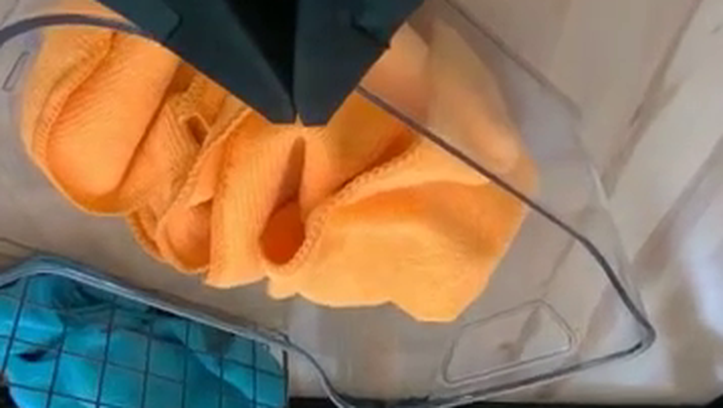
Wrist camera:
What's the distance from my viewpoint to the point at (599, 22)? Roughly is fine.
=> 258 mm
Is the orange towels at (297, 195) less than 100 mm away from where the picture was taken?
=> no
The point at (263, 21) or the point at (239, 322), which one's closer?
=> the point at (263, 21)
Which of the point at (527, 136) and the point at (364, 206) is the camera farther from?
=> the point at (527, 136)
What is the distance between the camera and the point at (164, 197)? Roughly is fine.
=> 238 mm
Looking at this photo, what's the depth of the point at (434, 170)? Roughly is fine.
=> 211 mm
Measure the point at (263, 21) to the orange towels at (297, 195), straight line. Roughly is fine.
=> 144 mm
